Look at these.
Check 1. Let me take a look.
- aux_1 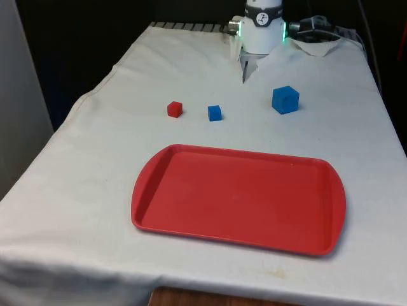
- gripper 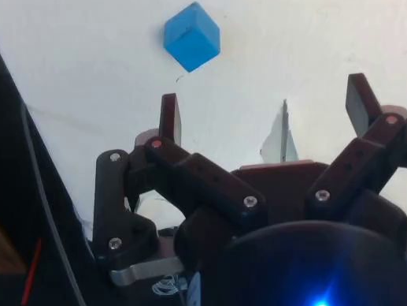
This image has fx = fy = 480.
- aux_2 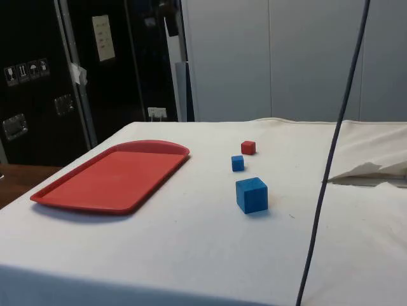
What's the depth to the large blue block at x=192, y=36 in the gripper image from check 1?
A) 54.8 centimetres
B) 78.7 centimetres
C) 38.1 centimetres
A
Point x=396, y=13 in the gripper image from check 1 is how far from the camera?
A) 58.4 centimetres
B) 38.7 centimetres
A
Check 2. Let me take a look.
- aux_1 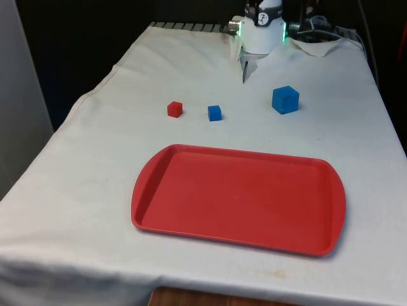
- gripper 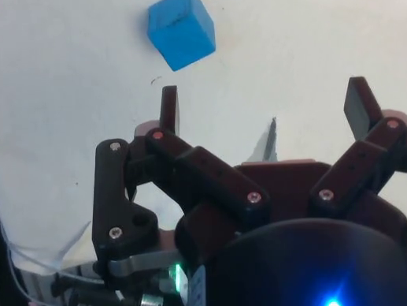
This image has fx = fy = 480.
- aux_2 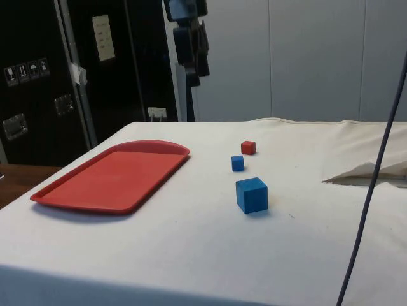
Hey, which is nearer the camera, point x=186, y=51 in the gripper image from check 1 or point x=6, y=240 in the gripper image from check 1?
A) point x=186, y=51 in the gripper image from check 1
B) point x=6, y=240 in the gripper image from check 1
A
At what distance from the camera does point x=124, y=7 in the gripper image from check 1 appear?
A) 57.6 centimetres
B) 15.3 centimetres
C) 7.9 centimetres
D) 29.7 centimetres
A
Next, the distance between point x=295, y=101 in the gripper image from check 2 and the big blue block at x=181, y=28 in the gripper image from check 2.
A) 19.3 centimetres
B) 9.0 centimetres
A
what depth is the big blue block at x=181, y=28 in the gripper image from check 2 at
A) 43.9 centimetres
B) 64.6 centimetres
A
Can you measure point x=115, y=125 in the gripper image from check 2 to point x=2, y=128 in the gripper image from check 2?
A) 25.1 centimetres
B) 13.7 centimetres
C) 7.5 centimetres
B
